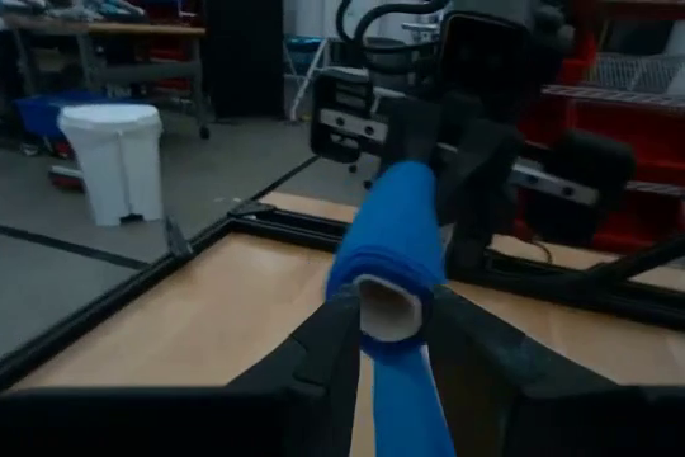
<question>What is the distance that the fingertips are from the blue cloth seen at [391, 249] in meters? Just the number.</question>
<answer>0.018</answer>
